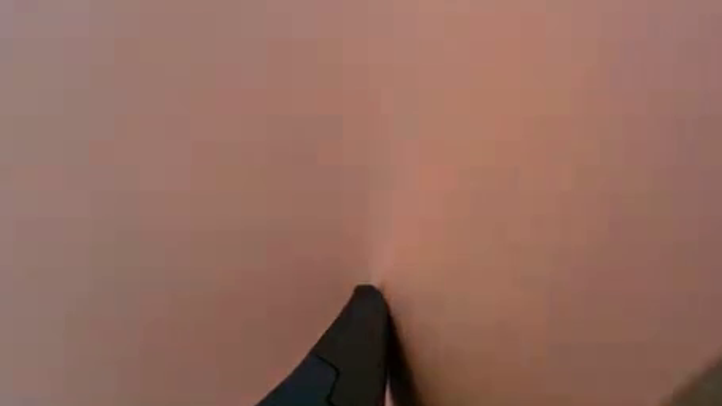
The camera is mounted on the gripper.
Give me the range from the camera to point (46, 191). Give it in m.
0.131 m

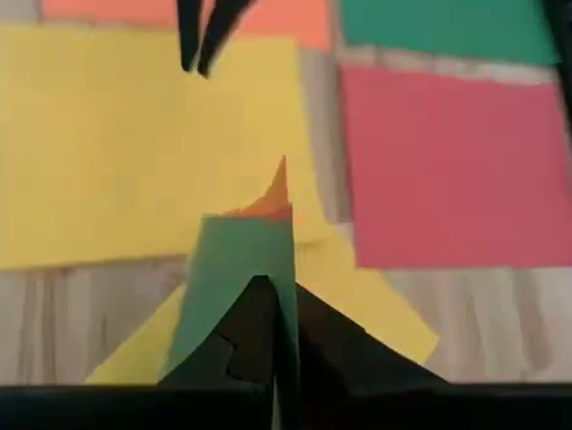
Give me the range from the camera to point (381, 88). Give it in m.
0.498 m

